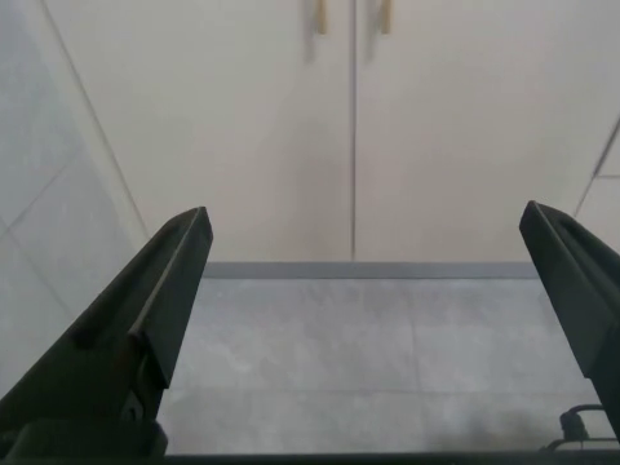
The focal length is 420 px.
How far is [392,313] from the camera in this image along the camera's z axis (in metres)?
0.869

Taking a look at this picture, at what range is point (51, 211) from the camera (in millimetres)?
628

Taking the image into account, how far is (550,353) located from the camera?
769mm

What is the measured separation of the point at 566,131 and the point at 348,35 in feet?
1.197

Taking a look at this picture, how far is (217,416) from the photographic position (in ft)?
2.424

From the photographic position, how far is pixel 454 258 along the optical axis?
81.4 centimetres

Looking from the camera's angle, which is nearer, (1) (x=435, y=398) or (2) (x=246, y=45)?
(2) (x=246, y=45)

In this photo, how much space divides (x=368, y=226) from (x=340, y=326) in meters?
0.225

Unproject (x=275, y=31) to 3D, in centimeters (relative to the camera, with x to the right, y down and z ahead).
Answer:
(-4.5, -26.7, 55.3)

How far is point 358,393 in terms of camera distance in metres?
0.752

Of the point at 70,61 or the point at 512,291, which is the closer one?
the point at 70,61

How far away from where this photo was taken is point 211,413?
2.439 feet

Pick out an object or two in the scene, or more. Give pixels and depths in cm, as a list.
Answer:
- cabinet doors (351, 116): 62.8 cm

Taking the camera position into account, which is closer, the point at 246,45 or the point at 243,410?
the point at 246,45

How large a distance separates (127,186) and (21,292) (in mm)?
251

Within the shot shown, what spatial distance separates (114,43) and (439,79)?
456mm

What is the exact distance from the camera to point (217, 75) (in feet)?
1.978

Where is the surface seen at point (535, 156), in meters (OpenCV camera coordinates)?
(0.364, -0.123, 0.644)
